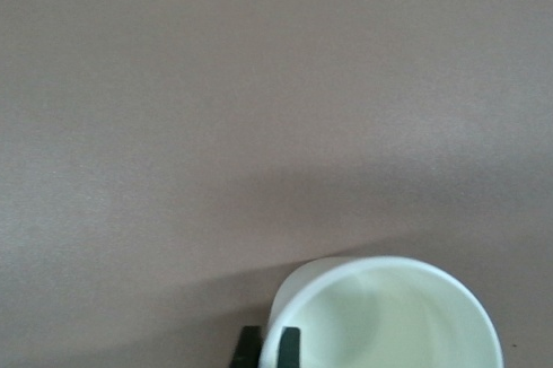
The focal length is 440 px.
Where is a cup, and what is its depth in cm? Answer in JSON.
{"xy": [396, 347], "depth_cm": 20.3}
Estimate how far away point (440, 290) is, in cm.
16.3
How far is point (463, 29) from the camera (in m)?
0.224
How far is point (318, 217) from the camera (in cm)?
21.3
